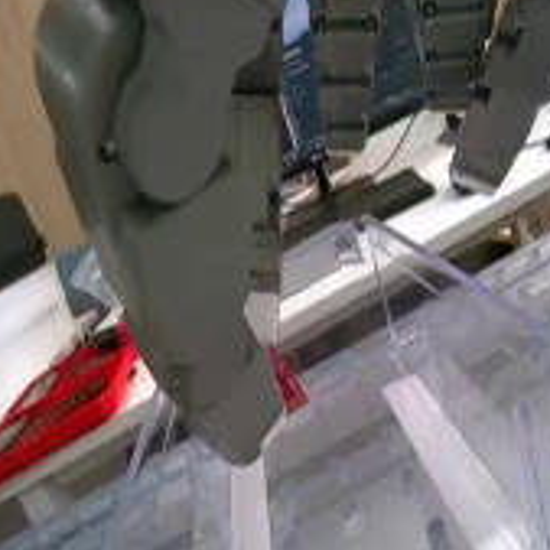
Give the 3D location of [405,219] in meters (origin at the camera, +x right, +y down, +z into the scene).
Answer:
(0.199, -0.064, 0.670)

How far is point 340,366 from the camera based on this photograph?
0.243m

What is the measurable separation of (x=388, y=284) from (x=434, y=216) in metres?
0.453

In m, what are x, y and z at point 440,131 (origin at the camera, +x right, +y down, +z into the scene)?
(0.399, -0.259, 1.048)

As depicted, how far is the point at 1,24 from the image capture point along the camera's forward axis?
2.425m

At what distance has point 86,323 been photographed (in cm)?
121.6

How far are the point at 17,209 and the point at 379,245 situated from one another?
3.548ft

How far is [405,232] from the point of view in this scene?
2.048 ft

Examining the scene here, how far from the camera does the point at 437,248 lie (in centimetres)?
56.2

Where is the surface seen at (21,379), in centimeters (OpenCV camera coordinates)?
(-50.4, 15.7, 92.5)

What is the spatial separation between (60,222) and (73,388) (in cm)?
219.2

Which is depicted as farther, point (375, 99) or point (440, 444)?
point (375, 99)

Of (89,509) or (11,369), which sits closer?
(89,509)

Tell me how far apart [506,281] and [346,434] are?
0.126m

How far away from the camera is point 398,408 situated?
200 millimetres

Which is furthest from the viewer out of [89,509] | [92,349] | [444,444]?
[92,349]

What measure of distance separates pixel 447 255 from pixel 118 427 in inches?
17.62

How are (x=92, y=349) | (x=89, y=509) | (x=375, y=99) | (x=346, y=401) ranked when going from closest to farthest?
(x=346, y=401) < (x=89, y=509) < (x=92, y=349) < (x=375, y=99)

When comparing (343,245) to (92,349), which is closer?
(343,245)

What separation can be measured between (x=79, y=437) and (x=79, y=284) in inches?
16.43

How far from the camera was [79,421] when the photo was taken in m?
0.549

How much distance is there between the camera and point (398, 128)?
3.498 feet

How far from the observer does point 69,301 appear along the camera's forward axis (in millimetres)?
2420
